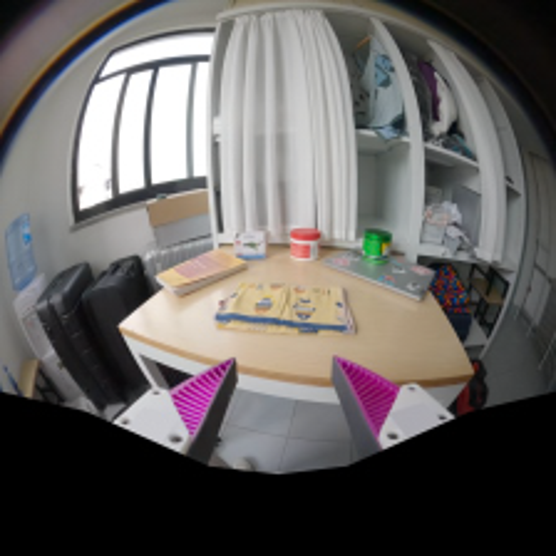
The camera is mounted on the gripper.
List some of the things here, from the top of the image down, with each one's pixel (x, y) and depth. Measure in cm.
- cardboard box: [170, 209], 92.6 cm
- small white box: [430, 232], 67.9 cm
- red and white container: [304, 242], 65.3 cm
- green jar: [376, 246], 58.9 cm
- small white box: [249, 246], 69.7 cm
- yellow book: [209, 266], 61.2 cm
- gray laptop: [413, 281], 48.8 cm
- black suitcase: [122, 286], 75.8 cm
- colorful backpack: [448, 289], 78.4 cm

